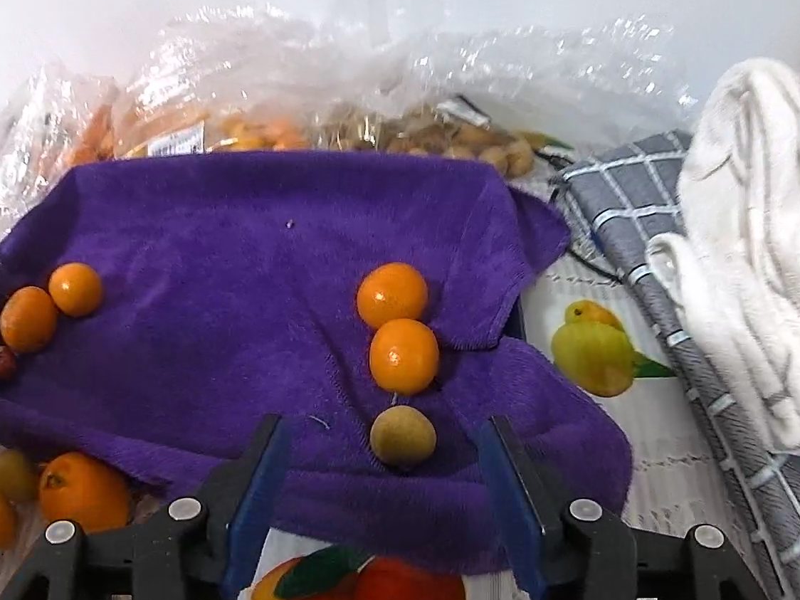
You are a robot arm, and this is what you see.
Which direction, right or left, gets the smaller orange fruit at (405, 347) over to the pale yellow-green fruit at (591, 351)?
Right.

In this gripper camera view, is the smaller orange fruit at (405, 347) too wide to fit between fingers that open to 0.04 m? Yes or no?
No.

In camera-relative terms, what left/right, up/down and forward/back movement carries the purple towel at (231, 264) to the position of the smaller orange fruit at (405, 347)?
Right: 0.10 m, down: 0.04 m, back: 0.07 m.

